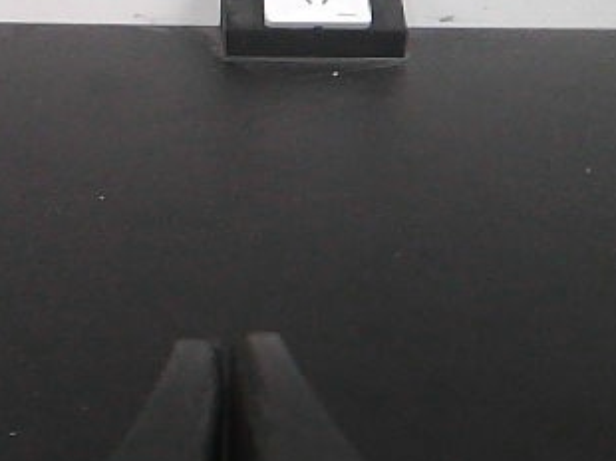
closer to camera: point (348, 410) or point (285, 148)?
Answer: Point (348, 410)
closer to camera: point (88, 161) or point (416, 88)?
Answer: Point (88, 161)
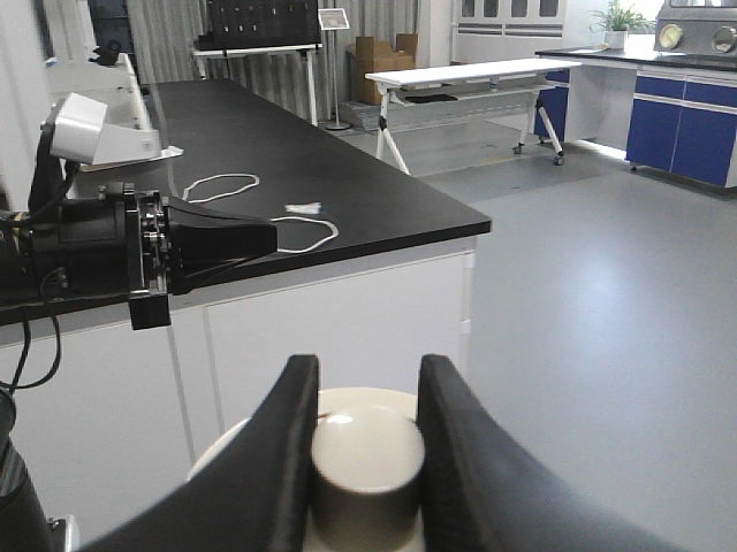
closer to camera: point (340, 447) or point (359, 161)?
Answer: Point (340, 447)
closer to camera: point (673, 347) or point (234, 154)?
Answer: Point (234, 154)
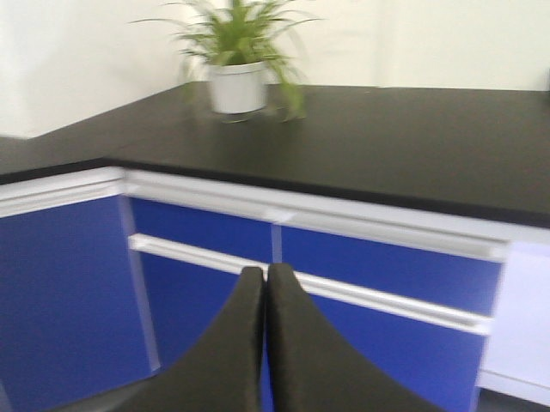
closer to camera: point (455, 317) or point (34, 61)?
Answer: Point (455, 317)
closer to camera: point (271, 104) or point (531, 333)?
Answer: Point (531, 333)
